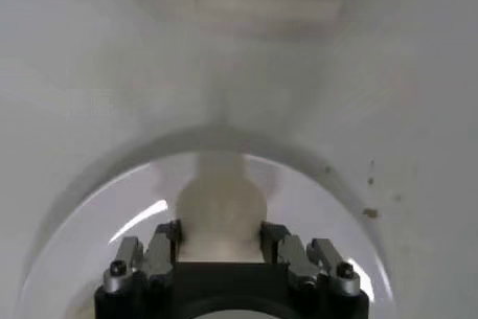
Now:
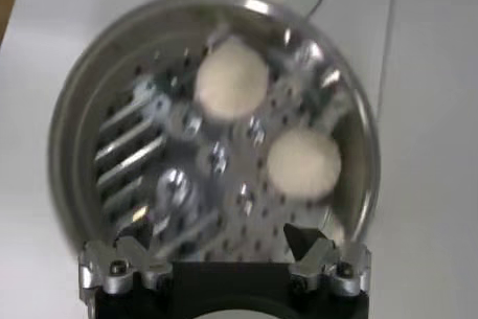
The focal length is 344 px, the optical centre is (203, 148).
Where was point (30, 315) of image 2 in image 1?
[35, 144]
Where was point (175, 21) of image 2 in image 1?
out of view
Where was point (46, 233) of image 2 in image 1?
[33, 24]
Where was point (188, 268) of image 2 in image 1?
on the gripper
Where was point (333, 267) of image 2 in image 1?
on the gripper
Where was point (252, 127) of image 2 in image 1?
out of view
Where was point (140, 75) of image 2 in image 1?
out of view
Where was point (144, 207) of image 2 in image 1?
out of view
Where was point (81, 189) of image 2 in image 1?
out of view
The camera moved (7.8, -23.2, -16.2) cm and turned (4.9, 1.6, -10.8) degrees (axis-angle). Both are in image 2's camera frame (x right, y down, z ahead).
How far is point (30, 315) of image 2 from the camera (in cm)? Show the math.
Match in image 1: (35, 144)
Lens distortion: small
Without the rotation = (35, 144) rotated by (-4.9, -1.6, 10.8) degrees = (24, 141)
Disparity in y = 141 - 315 = -174 px
Pixels from centre = 141 - 148 = -7 px
Depth = (focal length * move down - pixels from centre * move ahead) / disparity = (344 * (-23.2) - (-7) * (-16.2)) / (-174) = (-7980.8 - 113.4) / (-174) = -8094.2 / (-174) = 46.5 cm
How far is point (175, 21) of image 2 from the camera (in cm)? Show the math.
Match in image 1: out of view, so can't triangulate
Depth by eye: about 34.6 cm
